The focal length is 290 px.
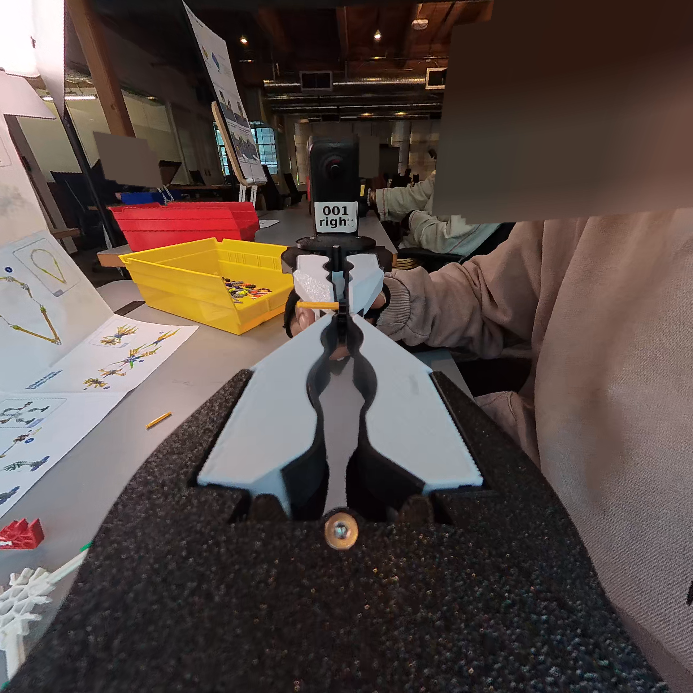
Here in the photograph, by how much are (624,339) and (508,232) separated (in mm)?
928

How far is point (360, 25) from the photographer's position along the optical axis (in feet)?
15.399

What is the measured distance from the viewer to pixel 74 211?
3.152 meters

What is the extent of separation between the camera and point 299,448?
7.1 cm

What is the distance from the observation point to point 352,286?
174mm

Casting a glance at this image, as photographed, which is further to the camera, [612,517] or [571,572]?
[612,517]

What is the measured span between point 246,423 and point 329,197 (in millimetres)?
237

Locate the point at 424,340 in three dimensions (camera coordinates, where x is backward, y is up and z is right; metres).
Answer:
(-0.390, 0.008, 0.104)

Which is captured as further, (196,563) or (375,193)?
(375,193)

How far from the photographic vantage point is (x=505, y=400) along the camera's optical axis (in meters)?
0.328

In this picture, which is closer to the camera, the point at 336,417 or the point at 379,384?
the point at 379,384

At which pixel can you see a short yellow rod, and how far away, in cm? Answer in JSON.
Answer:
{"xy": [318, 305], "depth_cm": 15.3}

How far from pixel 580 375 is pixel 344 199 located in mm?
235

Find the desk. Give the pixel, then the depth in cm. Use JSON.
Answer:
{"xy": [225, 356], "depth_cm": 42.2}

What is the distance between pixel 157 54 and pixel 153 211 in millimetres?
6853

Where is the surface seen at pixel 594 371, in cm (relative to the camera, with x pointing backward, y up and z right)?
(-20.1, -1.7, 17.1)

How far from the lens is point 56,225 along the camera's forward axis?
12.308 ft

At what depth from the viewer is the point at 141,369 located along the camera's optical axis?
0.396 metres

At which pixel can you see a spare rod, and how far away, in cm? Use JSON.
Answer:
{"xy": [158, 420], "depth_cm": 30.9}

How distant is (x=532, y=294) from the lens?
348mm
